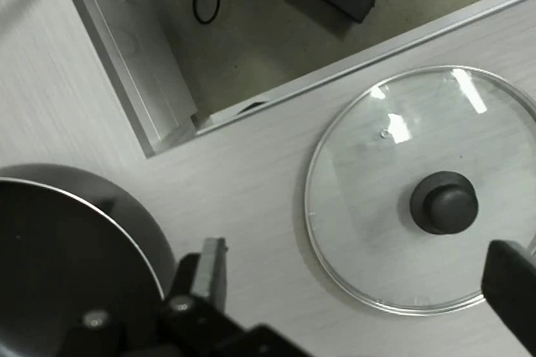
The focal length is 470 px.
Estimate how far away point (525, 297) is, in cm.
13.6
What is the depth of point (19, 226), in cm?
45.7
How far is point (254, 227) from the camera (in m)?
0.486
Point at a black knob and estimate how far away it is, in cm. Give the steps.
Pixel: (442, 200)
Endpoints: (410, 204), (477, 200)
Size in the image = sqrt((477 - 410)**2 + (204 - 200)**2) = 67 px
True size ~ 6.0 cm
Depth = focal length * true size / size in the image = 470 * 6.0 / 67 = 42.1 cm
